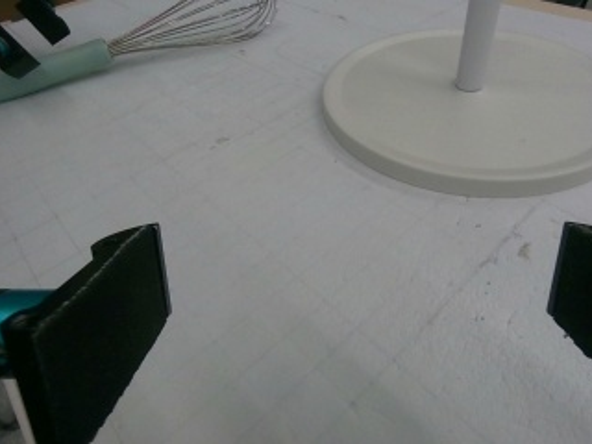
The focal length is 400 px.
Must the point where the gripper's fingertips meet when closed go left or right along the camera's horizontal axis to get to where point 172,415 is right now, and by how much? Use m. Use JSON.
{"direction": "left", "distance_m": 0.061}

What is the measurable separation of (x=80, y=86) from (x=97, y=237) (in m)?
0.21

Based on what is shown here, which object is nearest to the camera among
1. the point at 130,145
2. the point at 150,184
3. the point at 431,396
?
the point at 431,396

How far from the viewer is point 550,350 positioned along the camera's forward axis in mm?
154

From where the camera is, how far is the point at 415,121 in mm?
255

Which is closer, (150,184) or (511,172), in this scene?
(511,172)

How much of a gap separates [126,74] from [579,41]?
1.310 ft

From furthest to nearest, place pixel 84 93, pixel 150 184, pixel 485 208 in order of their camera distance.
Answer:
pixel 84 93 > pixel 150 184 > pixel 485 208

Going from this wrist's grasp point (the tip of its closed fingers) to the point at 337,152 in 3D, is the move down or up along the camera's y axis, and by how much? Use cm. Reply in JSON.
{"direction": "up", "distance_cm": 5.1}

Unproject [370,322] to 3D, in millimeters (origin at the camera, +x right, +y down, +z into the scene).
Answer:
(33, 44, 172)

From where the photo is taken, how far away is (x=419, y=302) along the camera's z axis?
176mm

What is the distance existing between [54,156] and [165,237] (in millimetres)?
132

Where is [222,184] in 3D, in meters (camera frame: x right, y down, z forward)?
(-0.044, -0.023, 0.248)

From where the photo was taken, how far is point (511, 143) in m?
0.23

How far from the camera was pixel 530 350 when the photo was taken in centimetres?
15.5

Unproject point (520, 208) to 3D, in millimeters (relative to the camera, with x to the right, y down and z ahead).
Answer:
(120, -7, 208)

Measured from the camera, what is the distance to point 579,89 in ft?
0.85

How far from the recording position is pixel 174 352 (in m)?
0.17

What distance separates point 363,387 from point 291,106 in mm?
215

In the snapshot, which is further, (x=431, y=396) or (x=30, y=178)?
(x=30, y=178)

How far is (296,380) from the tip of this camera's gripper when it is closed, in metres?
0.07

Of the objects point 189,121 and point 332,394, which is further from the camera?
point 189,121

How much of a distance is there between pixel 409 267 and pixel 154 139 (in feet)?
0.66

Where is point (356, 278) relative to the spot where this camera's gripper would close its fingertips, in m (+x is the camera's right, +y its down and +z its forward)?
(0.015, 0.020, 0.077)

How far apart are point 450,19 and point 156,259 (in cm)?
41.0

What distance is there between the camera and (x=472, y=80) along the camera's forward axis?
26.8 cm

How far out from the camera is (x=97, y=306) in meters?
0.07
